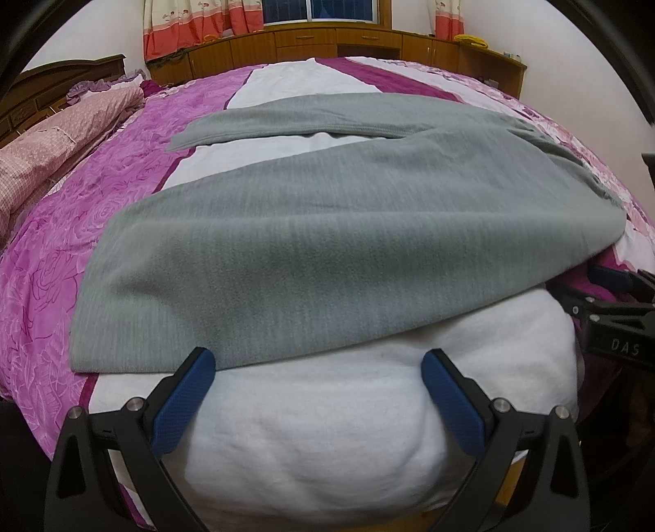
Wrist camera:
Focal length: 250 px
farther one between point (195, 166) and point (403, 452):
point (195, 166)
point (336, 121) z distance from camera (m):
0.230
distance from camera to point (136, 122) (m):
0.431
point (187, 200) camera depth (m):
0.149
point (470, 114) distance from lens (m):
0.275
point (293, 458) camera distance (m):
0.074
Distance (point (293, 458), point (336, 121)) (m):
0.282
